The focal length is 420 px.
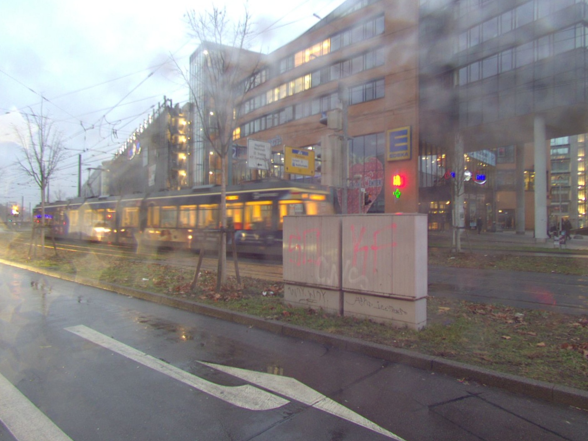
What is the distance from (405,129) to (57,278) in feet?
112

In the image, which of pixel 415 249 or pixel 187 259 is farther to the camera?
pixel 187 259

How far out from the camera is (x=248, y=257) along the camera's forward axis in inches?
741

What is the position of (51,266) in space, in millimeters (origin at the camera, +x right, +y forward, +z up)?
(-7479, 12896, -1392)

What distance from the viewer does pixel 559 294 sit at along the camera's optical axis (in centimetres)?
920

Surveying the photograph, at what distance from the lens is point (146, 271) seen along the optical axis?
12.8 meters

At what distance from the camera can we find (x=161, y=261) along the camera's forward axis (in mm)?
17639

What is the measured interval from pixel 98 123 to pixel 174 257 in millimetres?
9091

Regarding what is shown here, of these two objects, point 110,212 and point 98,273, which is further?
point 110,212

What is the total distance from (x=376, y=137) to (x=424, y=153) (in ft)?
36.3

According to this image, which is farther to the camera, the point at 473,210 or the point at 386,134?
the point at 473,210

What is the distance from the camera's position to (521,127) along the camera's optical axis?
3704 centimetres

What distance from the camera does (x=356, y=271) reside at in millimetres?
5820

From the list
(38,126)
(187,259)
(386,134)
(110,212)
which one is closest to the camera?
(38,126)

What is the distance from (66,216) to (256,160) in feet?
53.9

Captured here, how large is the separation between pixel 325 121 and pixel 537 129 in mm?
29625

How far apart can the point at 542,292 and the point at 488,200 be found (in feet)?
126

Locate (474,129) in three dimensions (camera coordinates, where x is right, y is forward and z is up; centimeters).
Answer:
(1633, 3746, 807)

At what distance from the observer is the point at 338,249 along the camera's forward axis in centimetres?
605

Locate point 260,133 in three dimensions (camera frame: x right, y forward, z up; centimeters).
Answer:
(-456, 5638, 1150)

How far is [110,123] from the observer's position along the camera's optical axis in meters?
22.0

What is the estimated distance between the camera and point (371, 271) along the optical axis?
18.6 feet

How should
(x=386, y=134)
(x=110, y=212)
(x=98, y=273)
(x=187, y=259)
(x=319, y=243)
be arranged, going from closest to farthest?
(x=319, y=243) < (x=98, y=273) < (x=187, y=259) < (x=110, y=212) < (x=386, y=134)
